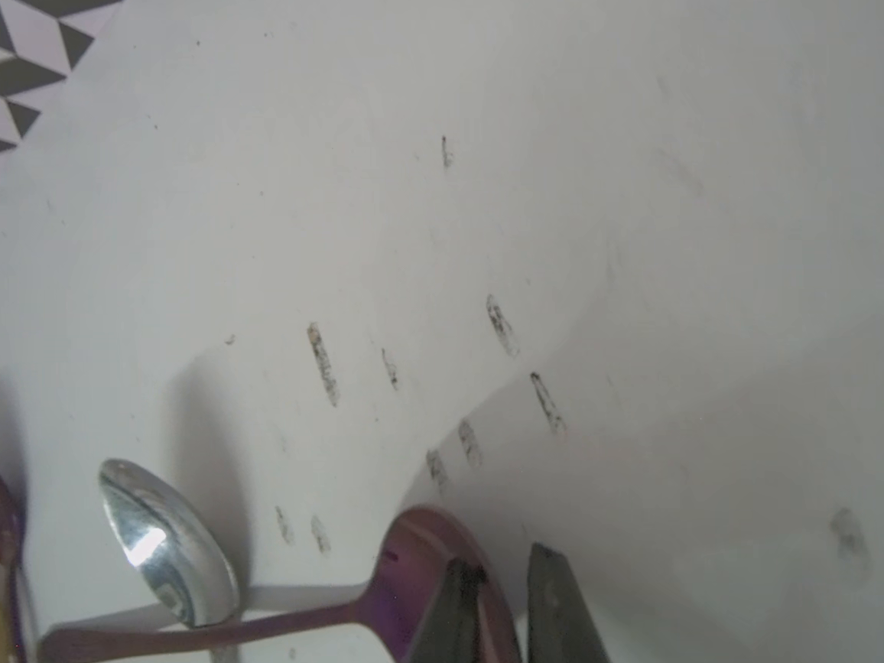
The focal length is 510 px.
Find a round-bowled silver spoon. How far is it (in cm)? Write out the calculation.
Position in the image: (172, 550)
Edges: (104, 462), (227, 621)
Apparent size = sqrt((227 - 104)^2 + (621 - 462)^2) = 201 px
Actual size: about 5.1 cm
Depth = focal length * actual size / apparent size = 510 * 5.1 / 201 = 12.9 cm
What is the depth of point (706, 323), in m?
0.092
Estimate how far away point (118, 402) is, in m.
0.179
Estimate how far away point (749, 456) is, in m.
0.086
